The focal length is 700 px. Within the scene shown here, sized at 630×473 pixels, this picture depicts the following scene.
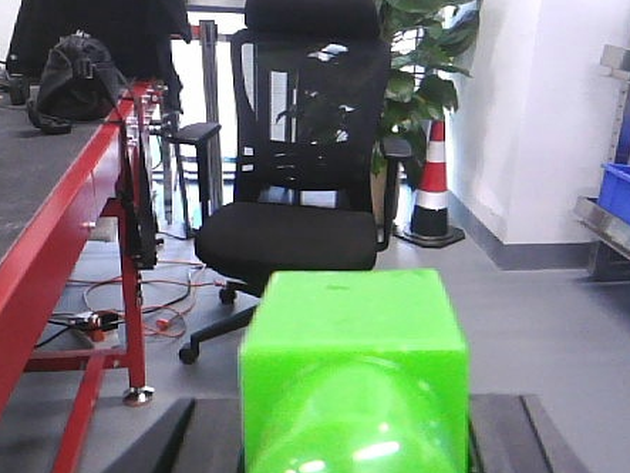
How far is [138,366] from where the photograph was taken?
82.14 inches

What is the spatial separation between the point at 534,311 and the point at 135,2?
1.826m

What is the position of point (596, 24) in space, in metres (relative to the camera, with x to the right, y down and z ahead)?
(1.089, -0.818, 2.704)

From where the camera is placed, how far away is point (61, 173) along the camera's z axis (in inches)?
41.10

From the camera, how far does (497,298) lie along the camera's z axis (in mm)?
2796

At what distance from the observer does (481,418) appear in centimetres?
9.9

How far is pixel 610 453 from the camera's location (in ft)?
6.231

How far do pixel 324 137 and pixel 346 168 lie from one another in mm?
122

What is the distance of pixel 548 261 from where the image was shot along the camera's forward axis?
10.123 feet

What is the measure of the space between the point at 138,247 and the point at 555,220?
191.2cm

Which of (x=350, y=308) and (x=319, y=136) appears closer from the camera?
(x=350, y=308)

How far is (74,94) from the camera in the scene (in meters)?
1.339

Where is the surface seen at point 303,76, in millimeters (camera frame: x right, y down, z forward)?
(-36, -509, 2251)

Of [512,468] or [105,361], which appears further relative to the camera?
[105,361]

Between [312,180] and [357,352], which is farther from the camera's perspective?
[312,180]

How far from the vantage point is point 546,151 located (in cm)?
287.7

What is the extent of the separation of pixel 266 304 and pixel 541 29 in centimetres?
285.3

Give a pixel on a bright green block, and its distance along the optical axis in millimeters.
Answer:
[349,344], 91 millimeters
